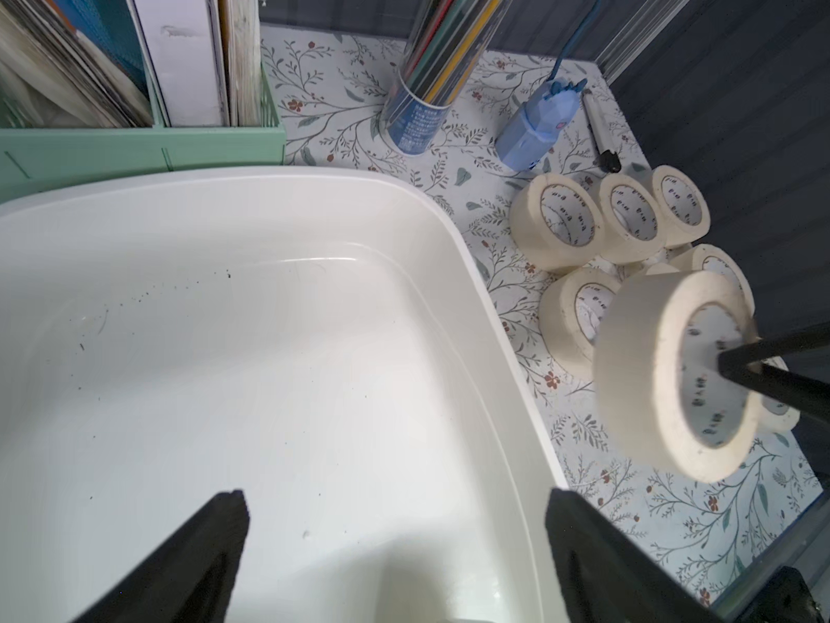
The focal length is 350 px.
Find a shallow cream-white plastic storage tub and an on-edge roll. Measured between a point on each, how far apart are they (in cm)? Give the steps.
Shallow cream-white plastic storage tub: at (159, 340), depth ≈ 26.7 cm
On-edge roll: at (574, 303), depth ≈ 37.9 cm
Gap across the image ≈ 37.7 cm
Depth gap = 37.9 − 26.7 = 11.2 cm
Distance = √(gap across the image² + depth gap²) = √(37.7² + 11.2²) = 39.3 cm
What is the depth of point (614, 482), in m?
0.363
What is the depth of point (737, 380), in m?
0.223
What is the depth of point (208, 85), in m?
0.264
